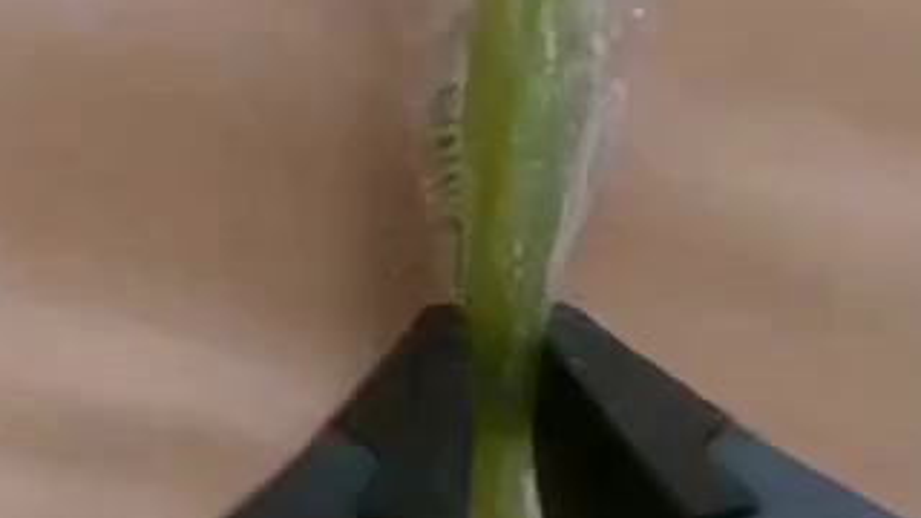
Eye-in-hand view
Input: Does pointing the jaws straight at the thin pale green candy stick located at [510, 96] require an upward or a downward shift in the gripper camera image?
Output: up
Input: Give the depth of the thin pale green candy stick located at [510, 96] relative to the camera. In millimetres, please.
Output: 93 mm
